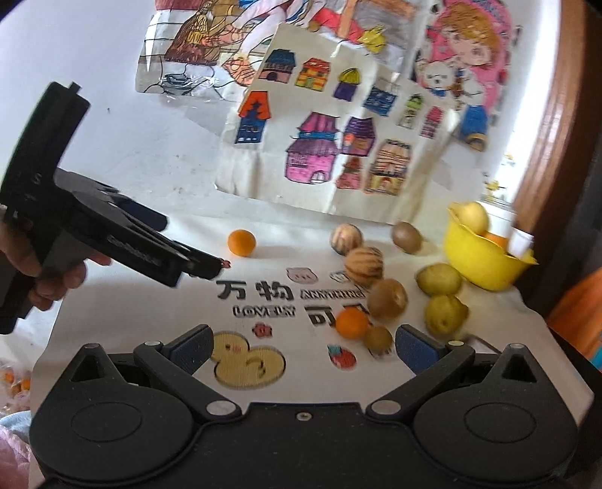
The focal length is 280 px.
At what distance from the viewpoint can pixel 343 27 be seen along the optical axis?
29.6 cm

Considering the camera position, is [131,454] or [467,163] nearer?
[131,454]

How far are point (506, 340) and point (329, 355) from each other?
0.304m

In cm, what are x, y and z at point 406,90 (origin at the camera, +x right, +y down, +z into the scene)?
(16.3, -27.0, 37.0)

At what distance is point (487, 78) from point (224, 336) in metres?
0.628

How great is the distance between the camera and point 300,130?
0.375m

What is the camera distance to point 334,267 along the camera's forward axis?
392mm

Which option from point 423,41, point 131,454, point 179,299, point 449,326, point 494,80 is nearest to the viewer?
point 131,454

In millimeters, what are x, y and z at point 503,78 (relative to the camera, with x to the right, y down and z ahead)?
(420, -381, 386)

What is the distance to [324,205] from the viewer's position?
17.59 inches

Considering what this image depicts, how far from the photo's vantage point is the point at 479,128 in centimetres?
44.6

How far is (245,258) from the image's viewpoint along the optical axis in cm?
35.0

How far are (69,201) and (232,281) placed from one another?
0.208 metres

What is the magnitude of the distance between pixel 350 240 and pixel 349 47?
28.6 centimetres

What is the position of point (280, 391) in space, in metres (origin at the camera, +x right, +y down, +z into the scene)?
(-0.019, 0.106, 0.208)

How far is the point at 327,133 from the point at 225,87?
162 mm

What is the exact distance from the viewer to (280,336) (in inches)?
10.23

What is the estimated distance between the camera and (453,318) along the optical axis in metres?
0.288

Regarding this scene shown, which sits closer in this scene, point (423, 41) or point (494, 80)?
point (423, 41)

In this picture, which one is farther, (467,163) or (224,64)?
(467,163)

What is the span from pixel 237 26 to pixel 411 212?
442 millimetres

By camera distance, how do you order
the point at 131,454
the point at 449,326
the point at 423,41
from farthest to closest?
the point at 423,41
the point at 449,326
the point at 131,454

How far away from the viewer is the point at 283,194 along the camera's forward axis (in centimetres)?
41.5
